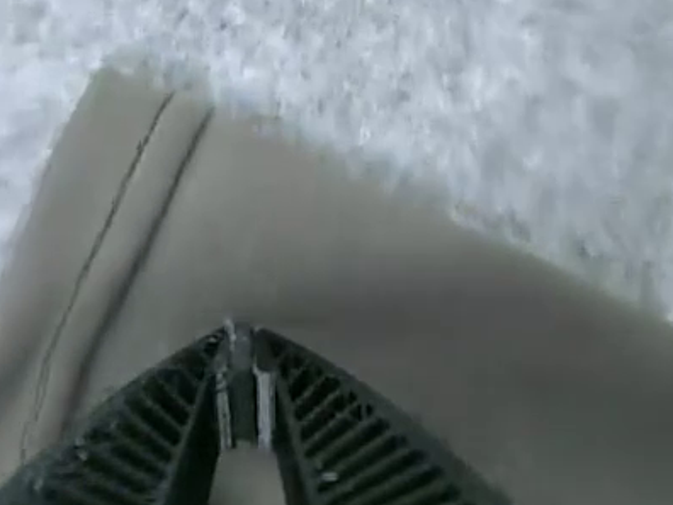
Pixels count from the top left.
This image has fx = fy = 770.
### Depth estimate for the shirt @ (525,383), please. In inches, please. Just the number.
5.2

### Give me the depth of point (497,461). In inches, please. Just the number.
5.3

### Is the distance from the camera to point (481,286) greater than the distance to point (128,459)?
yes

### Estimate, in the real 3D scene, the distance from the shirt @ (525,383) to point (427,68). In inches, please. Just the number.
2.2

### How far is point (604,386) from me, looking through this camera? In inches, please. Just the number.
5.2

